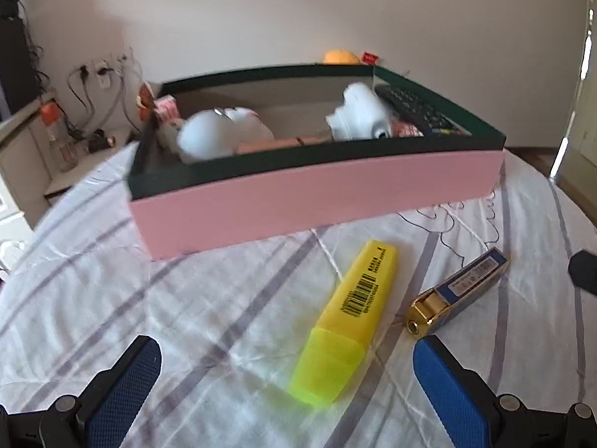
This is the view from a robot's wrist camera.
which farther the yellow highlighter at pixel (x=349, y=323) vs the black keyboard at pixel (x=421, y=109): black keyboard
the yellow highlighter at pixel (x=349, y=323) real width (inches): 1.0
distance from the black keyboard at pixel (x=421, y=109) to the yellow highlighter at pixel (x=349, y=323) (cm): 22.9
